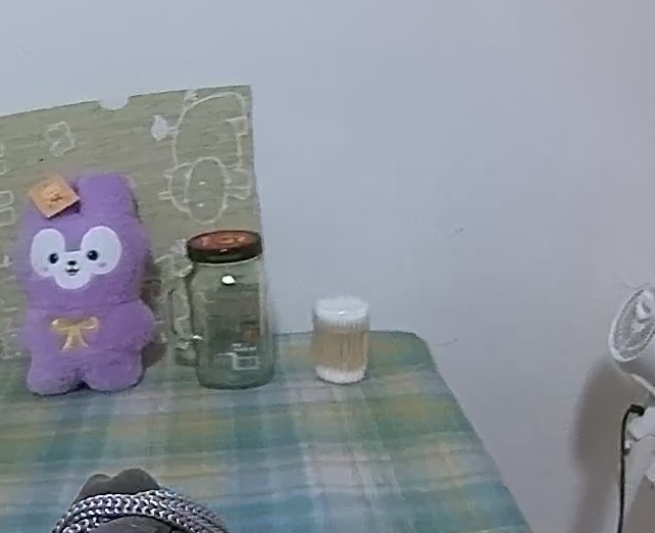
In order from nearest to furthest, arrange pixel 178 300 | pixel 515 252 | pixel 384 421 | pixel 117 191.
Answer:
pixel 384 421, pixel 117 191, pixel 178 300, pixel 515 252

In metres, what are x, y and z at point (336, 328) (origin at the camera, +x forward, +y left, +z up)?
(0.586, -0.008, -0.057)

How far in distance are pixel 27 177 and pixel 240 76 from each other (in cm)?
24.6

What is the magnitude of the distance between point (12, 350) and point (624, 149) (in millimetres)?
780

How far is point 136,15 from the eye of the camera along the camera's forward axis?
1.923 ft

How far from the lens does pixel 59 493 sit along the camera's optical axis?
0.422 m

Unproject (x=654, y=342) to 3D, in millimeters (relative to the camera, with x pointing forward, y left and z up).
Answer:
(584, -341, -53)

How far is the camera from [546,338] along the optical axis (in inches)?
30.24

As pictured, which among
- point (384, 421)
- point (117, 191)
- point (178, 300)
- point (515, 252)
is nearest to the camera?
point (384, 421)

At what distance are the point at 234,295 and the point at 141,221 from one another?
14.8cm

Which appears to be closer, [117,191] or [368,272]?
[117,191]

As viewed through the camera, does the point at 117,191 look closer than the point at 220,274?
No

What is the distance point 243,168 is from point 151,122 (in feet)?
0.345

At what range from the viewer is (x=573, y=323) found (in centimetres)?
76.9

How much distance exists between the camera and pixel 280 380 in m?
0.604

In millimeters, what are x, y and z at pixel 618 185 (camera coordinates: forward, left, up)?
(727, -368, 118)

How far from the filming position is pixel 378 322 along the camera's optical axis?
2.372 ft

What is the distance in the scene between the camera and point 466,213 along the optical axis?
0.705 meters

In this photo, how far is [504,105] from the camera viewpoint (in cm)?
67.8

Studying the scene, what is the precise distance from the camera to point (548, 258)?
0.738 m

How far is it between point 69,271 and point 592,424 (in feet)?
2.311

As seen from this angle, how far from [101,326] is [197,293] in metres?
0.097

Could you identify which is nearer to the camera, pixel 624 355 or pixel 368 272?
pixel 624 355
